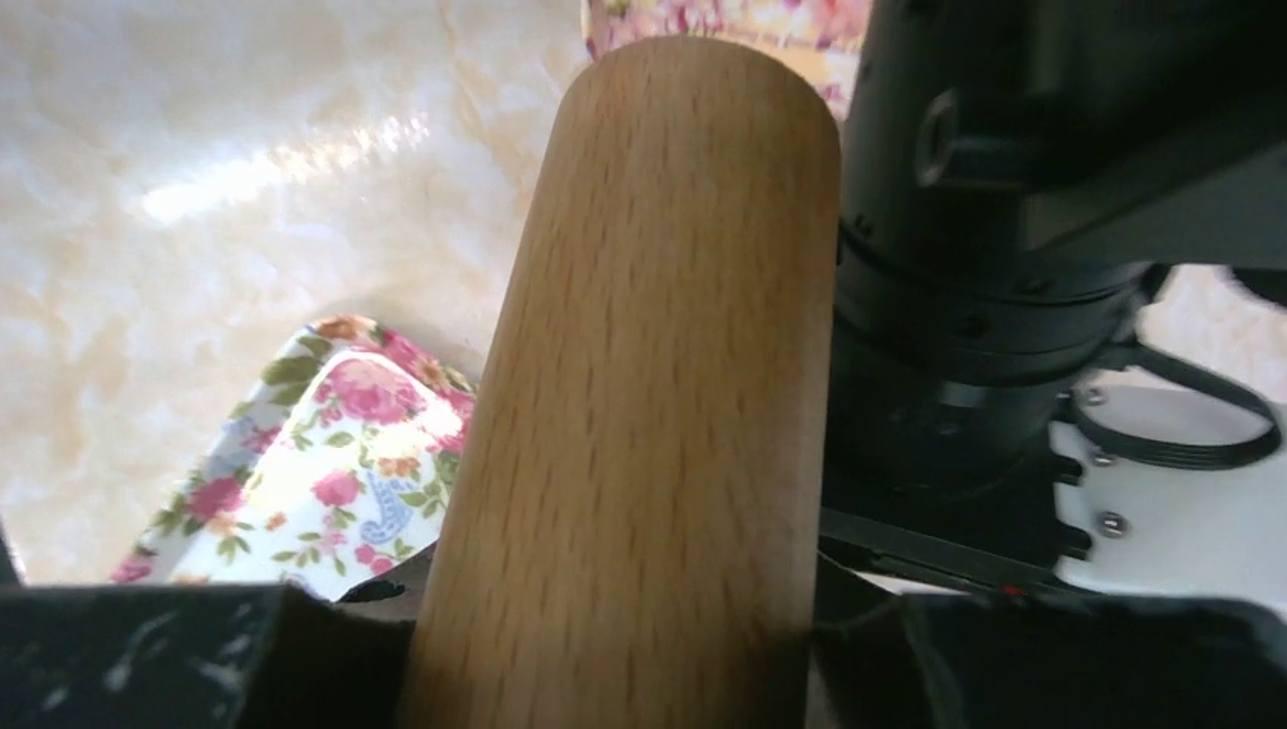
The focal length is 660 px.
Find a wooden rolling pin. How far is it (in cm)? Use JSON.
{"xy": [618, 596], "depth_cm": 6.5}
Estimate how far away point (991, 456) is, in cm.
13.7
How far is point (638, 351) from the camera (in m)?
0.08
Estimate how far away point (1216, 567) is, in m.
0.14
